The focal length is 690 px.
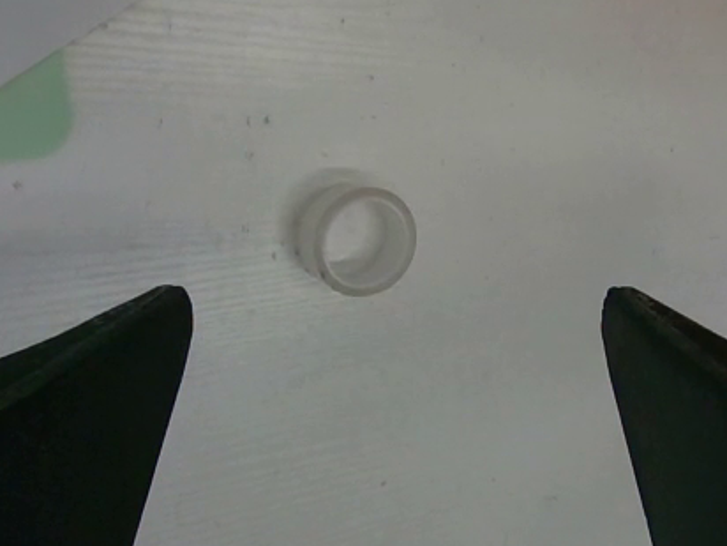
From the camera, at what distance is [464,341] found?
0.368 meters

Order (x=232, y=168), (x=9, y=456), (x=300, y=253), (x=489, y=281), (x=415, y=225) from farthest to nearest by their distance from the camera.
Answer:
(x=489, y=281) > (x=415, y=225) > (x=300, y=253) > (x=232, y=168) > (x=9, y=456)

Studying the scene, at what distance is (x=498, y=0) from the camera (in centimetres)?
32.8

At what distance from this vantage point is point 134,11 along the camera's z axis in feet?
0.836

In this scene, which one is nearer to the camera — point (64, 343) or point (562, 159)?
point (64, 343)

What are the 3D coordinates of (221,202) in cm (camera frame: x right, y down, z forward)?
(-5.8, -2.9, 28.8)

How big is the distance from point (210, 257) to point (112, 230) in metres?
0.040

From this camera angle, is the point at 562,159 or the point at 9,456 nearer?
the point at 9,456

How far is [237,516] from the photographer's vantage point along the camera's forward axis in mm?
326

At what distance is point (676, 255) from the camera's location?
43.9cm

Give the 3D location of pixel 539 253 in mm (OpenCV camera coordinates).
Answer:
(98, -11, 379)

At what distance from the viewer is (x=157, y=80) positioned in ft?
0.868

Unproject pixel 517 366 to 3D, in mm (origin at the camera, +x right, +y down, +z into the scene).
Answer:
(88, 53, 390)

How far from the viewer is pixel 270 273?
0.305 meters

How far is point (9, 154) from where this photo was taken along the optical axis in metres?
0.247

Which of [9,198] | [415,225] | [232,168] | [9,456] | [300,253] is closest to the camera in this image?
[9,456]

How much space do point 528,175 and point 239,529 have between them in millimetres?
225

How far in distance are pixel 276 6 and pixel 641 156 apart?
0.241 metres

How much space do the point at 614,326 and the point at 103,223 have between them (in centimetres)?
20.0

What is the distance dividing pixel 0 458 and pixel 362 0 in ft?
0.833

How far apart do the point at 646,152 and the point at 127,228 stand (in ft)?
0.978

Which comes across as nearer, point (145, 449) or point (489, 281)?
point (145, 449)

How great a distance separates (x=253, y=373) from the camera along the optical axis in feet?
1.028
